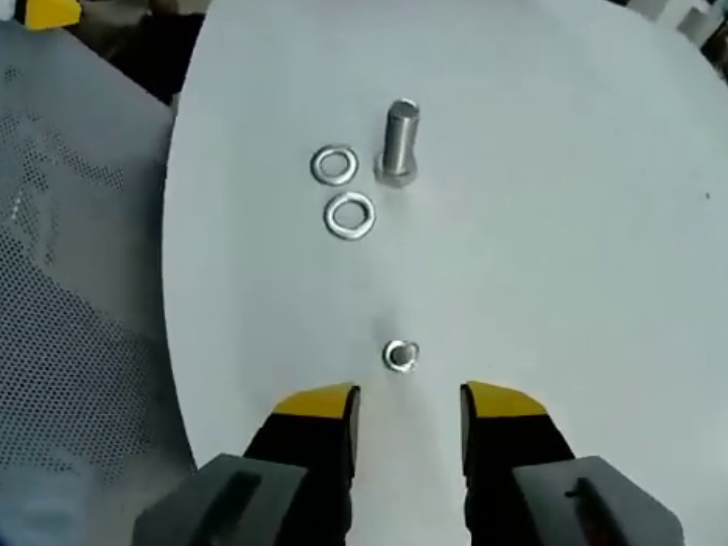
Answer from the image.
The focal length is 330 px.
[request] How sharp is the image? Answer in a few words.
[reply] Slightly soft and blurry.
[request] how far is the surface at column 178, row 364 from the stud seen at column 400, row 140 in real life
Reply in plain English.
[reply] I'd say 22.2 centimetres.
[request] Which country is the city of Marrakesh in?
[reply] Marrakesh is in Morocco.
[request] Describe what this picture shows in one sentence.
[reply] A black, grey and yellow two-fingered gripper is above a white rounded surface with a few small metal parts on it, including a bolt and two rings that look like washers.
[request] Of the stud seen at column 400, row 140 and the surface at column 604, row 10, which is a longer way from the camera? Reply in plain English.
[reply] Looks like the surface at column 604, row 10.
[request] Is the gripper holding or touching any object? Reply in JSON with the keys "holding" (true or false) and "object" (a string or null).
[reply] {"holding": false, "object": null}
